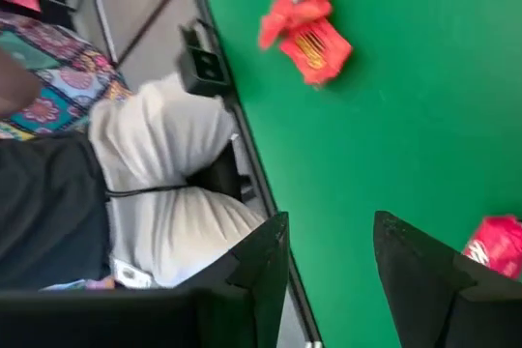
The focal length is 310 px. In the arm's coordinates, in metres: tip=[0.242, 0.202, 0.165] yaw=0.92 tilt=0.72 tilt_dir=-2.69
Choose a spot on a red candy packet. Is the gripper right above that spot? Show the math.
Red candy packet: pixel (501, 245)
Spot straight below the gripper: (449, 187)
Offset right in the image ≈ 0.038 m
Offset up in the image ≈ -0.034 m
Image right, in the arm's axes = (cos(yaw), sin(yaw)) = (cos(0.92), sin(0.92)) = (0.606, 0.796)
Image up, in the arm's axes = (-sin(yaw), cos(yaw)) = (-0.796, 0.606)
Move = offset right × image right + offset up × image up = 0.038 × (0.606, 0.796) + (-0.034) × (-0.796, 0.606) = (0.050, 0.010) m
New position = tip + move = (0.242, 0.202) + (0.050, 0.010) = (0.292, 0.212) m
Distance to move = √(0.050² + 0.010²) = 0.051 m
Lined up (within 0.02 m)? 0.051 ≥ 0.02, so no
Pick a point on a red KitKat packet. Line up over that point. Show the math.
Red KitKat packet: pixel (314, 44)
Spot straight below the gripper: (449, 187)
Offset right in the image ≈ -0.111 m
Offset up in the image ≈ 0.124 m
Image right, in the arm's axes = (cos(yaw), sin(yaw)) = (cos(0.92), sin(0.92)) = (0.606, 0.796)
Image up, in the arm's axes = (-sin(yaw), cos(yaw)) = (-0.796, 0.606)
Move = offset right × image right + offset up × image up = -0.111 × (0.606, 0.796) + 0.124 × (-0.796, 0.606) = (-0.166, -0.013) m
New position = tip + move = (0.242, 0.202) + (-0.166, -0.013) = (0.076, 0.189) m
Distance to move = √((-0.166)² + (-0.013)²) = 0.167 m
Lined up to begin with (within 0.02 m)? 0.167 ≥ 0.02, so no
